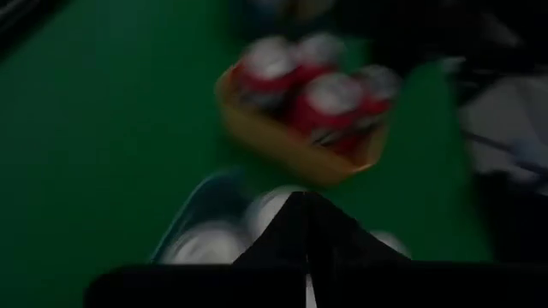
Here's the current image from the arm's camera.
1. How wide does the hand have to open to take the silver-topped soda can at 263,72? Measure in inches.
Approx. 2.4 in
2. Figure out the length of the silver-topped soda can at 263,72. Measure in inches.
Approx. 3.4 in
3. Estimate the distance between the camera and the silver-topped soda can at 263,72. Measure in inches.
Approx. 11.0 in
